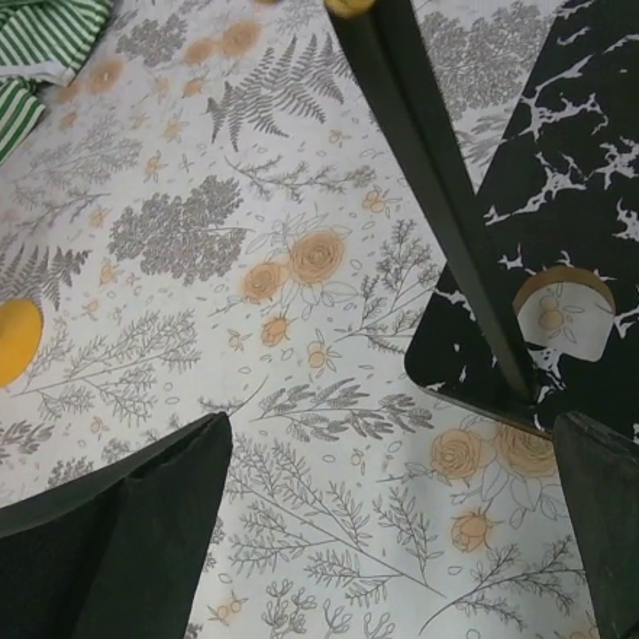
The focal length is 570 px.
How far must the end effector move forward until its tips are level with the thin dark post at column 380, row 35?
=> Around 1.4 centimeters to go.
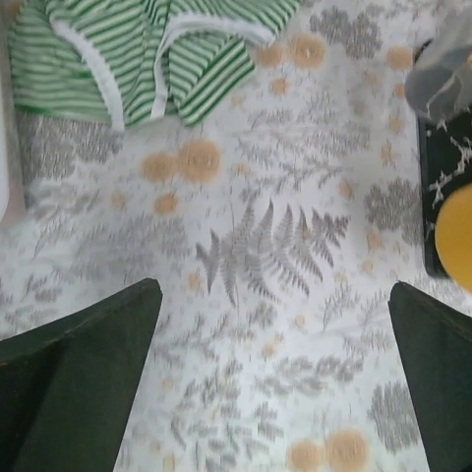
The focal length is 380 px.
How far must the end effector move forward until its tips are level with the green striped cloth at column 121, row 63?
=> Around 29.5 centimeters to go.
